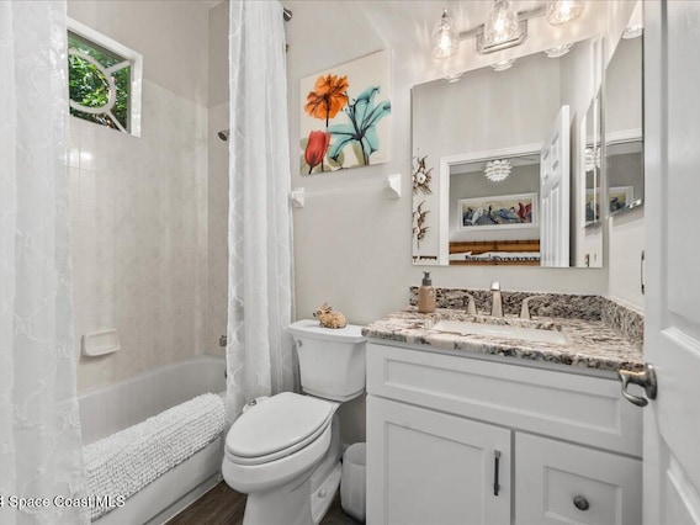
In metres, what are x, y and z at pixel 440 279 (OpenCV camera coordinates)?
(0.44, 0.08, 1.57)

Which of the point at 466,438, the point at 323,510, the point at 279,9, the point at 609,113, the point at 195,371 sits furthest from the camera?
the point at 195,371

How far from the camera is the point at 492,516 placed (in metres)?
0.95

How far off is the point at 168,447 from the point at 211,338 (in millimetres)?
1056

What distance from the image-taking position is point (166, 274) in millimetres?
2153

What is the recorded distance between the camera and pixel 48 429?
2.98 feet

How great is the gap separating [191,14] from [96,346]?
7.54ft

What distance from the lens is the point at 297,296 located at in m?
1.98

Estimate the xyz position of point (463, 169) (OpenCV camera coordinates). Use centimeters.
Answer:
(54, -44, 152)

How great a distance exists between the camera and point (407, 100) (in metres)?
1.65

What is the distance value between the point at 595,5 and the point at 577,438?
1.59 meters

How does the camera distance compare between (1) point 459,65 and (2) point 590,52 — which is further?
(1) point 459,65

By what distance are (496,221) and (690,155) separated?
40.0 inches

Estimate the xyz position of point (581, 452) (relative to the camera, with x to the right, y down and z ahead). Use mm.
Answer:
(610, 502, 843)

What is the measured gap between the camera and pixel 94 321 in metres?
1.76

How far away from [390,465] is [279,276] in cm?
105

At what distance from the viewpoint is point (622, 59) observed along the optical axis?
3.50 ft

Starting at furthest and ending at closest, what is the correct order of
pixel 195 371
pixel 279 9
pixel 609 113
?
pixel 195 371, pixel 279 9, pixel 609 113

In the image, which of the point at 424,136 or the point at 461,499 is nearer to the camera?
the point at 461,499

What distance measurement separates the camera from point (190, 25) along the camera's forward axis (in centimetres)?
229

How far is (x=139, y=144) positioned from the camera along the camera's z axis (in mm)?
1983

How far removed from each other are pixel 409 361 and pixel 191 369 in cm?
179

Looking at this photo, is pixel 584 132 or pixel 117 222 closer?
pixel 584 132
